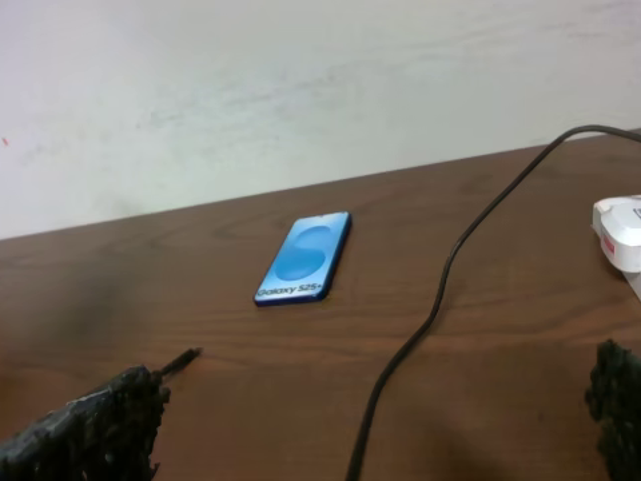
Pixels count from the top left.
Suppose a fan blew on the white adapter from the side that faces away from the centre of the picture. Which way would it get pushed, left or right?

left

To switch this shot from landscape to portrait, suppose you rotate it a quarter turn to the left, counterclockwise. Would the phone then sit below or above the white adapter?

below

